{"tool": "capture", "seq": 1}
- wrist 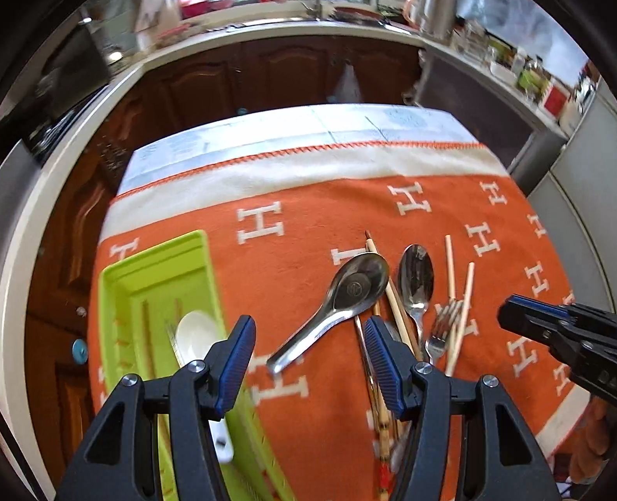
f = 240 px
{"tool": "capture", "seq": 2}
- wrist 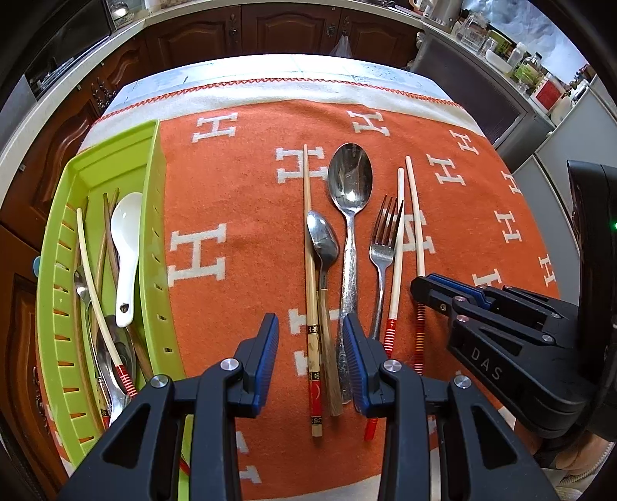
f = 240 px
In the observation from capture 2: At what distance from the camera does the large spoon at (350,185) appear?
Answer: 184 millimetres
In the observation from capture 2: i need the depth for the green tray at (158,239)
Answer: 148 millimetres
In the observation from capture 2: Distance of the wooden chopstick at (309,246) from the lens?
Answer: 170 millimetres
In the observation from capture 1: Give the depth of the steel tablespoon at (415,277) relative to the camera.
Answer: 196 millimetres
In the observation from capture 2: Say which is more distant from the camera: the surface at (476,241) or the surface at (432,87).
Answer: the surface at (432,87)
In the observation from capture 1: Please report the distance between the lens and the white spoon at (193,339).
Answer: 169 millimetres
